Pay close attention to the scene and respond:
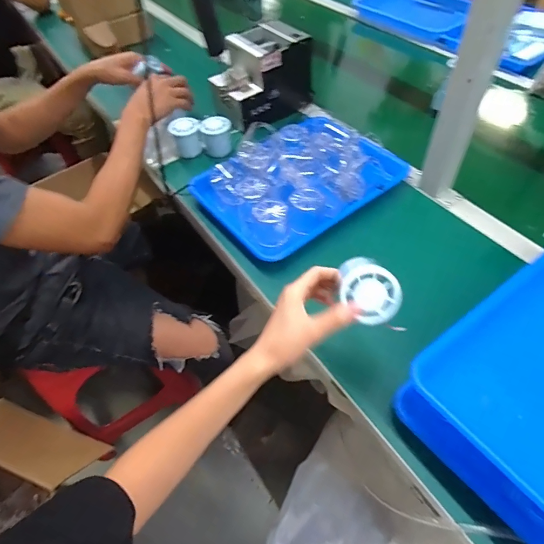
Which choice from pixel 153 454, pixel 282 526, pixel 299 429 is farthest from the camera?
pixel 299 429

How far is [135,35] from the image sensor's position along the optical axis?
44.01 inches

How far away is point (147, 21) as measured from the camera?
1.124 metres

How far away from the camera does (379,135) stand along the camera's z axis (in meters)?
1.674

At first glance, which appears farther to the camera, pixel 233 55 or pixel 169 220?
pixel 169 220

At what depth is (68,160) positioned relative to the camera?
145.5cm

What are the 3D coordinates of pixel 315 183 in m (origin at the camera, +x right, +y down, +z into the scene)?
(0.073, -0.147, 0.644)

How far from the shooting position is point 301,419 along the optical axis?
1.104 meters

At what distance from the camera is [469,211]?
64.8 centimetres

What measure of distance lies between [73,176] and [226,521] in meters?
1.146

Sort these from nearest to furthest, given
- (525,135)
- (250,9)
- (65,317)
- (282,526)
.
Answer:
1. (282,526)
2. (65,317)
3. (525,135)
4. (250,9)

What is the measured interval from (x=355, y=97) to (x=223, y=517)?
5.211ft

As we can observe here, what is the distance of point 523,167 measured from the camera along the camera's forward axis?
0.968m

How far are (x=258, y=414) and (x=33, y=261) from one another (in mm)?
711

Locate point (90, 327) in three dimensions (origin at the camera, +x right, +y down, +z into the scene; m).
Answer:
(-0.357, 0.109, 0.763)

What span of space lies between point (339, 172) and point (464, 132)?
0.193 m

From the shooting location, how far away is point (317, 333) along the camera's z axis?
366 millimetres

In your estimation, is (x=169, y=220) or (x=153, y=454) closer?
(x=153, y=454)

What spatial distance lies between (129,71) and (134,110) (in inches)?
7.11

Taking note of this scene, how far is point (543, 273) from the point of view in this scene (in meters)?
0.460

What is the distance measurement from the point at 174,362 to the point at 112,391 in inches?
21.58

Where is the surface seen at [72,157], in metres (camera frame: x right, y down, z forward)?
(-0.750, -0.431, 1.453)

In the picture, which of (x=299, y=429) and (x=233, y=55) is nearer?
(x=233, y=55)
